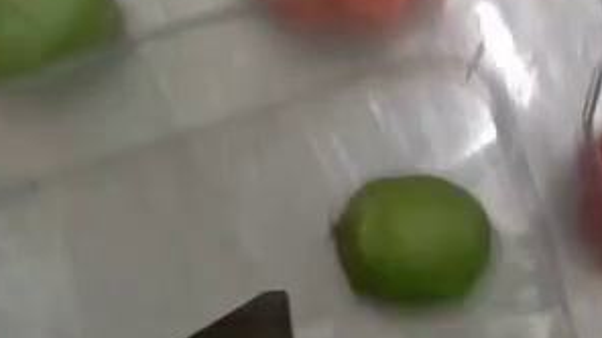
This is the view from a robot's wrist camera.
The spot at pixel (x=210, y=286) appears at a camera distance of 264mm.
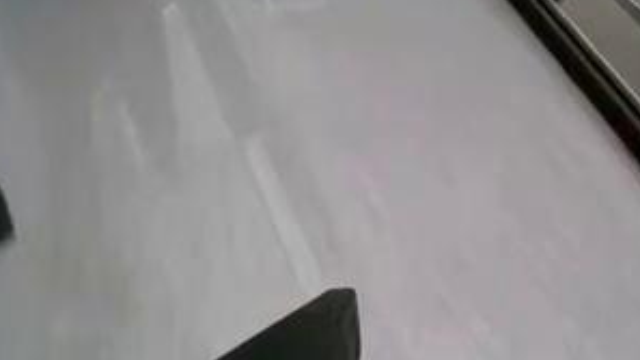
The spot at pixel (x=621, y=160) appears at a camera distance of 470mm.
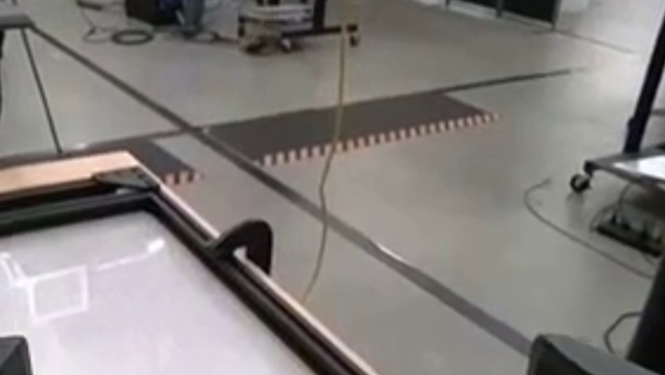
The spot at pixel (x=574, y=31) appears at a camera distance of 6004mm.
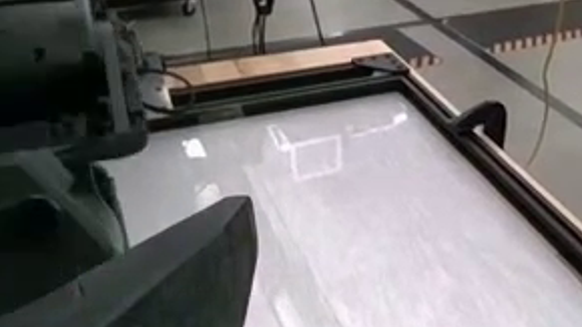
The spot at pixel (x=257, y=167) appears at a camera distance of 696mm.
